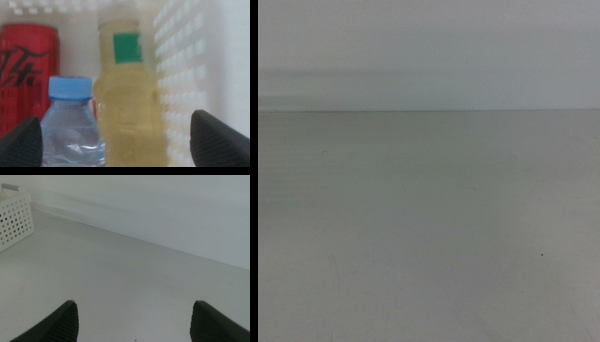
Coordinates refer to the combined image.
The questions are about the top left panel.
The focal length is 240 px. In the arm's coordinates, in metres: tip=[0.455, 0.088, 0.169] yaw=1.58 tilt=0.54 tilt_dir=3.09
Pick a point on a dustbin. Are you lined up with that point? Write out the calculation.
Dustbin: pixel (181, 53)
Spot straight below the gripper: (113, 124)
Error right in the image ≈ 0.060 m
Error up in the image ≈ 0.057 m
Image right, in the arm's axes = (cos(yaw), sin(yaw)) = (cos(1.58), sin(1.58)) = (-0.009, 1.000)
Image up, in the arm's axes = (-sin(yaw), cos(yaw)) = (-1.000, -0.009)
Move = error right × image right + error up × image up = 0.060 × (-0.009, 1.000) + 0.057 × (-1.000, -0.009) = (-0.058, 0.059) m
New position = tip + move = (0.455, 0.088) + (-0.058, 0.059) = (0.397, 0.147) m
Distance to move = √((-0.058)² + 0.059²) = 0.083 m
Lined up (within 0.02 m)? 0.083 ≥ 0.02, so no
